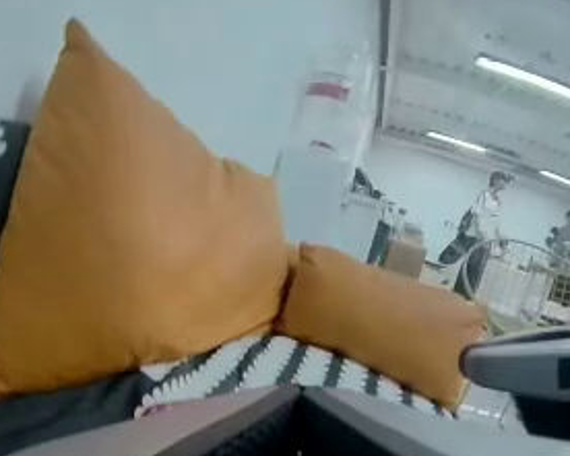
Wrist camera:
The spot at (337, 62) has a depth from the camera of 121.2 cm.
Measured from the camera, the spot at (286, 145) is 126.0 cm away.
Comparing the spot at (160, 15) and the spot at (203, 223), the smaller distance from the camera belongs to the spot at (203, 223).
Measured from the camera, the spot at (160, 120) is 37.7 cm away.
